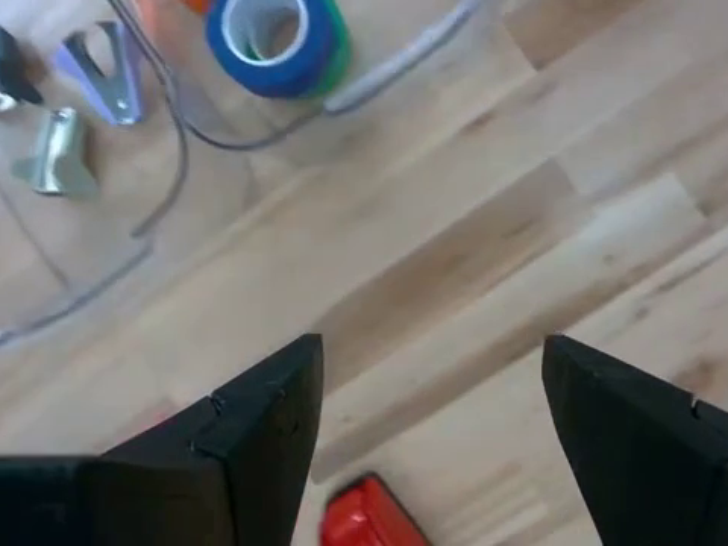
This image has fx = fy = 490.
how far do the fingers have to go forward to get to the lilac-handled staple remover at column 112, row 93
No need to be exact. roughly 9 inches
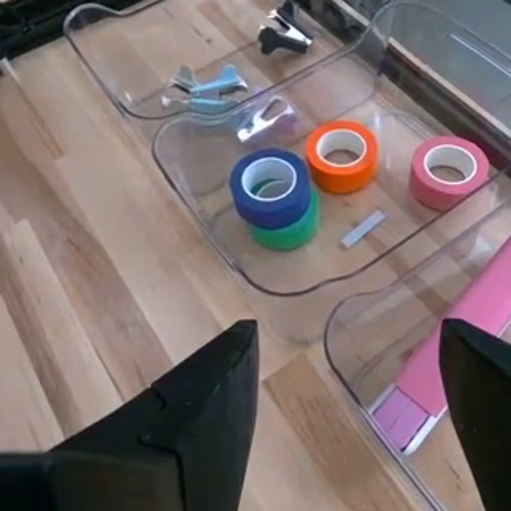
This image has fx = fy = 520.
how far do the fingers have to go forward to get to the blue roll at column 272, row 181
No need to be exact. roughly 12 inches
